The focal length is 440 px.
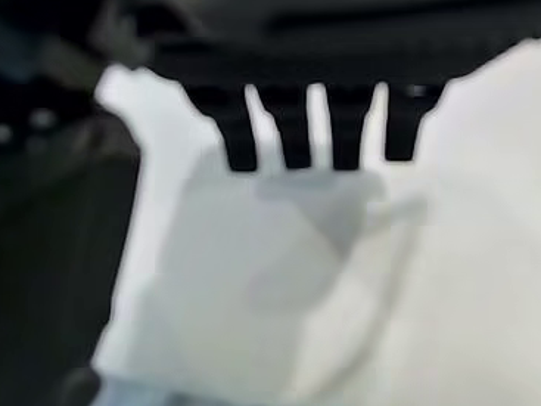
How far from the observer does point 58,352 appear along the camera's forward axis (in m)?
0.103

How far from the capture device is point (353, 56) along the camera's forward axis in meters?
0.067

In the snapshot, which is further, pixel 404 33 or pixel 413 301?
pixel 413 301

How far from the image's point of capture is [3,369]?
9.5 centimetres

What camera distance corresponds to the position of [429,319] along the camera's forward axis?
21.9 cm

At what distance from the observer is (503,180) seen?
0.230 metres

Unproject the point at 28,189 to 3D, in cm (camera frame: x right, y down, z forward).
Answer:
(-3.8, -0.2, 7.8)

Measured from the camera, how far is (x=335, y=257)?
223 millimetres

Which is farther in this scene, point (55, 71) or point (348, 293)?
point (348, 293)

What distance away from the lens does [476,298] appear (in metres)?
0.219

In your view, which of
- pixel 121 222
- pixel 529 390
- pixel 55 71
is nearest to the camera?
pixel 55 71

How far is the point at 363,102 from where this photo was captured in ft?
0.364

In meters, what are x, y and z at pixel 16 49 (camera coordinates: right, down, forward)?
(-0.039, -0.024, 0.075)

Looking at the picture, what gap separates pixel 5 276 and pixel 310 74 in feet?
0.204

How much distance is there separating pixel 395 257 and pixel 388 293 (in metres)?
0.018

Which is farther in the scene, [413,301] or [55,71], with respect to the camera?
[413,301]

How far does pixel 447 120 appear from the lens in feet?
0.780

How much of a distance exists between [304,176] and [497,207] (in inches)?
4.21

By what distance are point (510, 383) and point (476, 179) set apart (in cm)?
10.4

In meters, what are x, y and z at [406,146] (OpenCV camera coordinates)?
(0.043, -0.018, 0.134)

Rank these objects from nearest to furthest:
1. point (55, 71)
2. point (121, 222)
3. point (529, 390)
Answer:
point (55, 71) → point (121, 222) → point (529, 390)

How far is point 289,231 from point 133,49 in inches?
6.44
